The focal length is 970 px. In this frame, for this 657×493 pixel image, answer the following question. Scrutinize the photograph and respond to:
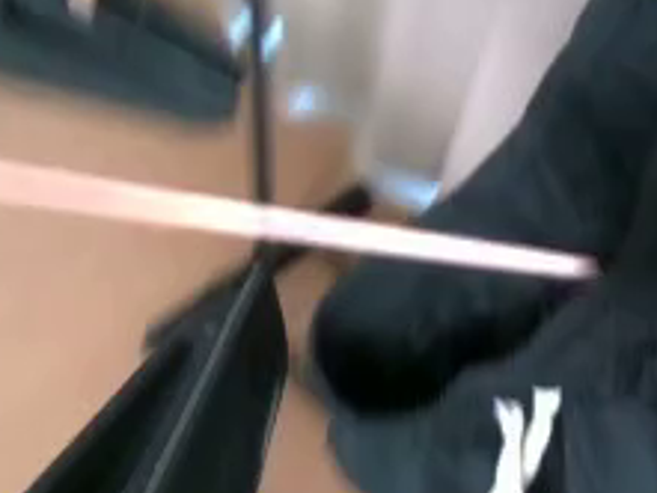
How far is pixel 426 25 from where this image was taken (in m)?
1.124

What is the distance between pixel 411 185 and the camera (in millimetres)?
1442

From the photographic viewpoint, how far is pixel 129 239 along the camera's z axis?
149.3 cm

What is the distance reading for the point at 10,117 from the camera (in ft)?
5.328

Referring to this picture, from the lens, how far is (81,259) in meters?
1.470

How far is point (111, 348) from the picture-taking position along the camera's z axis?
139.7cm

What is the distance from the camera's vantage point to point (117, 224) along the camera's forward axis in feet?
4.891

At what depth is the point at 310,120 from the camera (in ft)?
5.218

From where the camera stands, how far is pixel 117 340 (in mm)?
1404
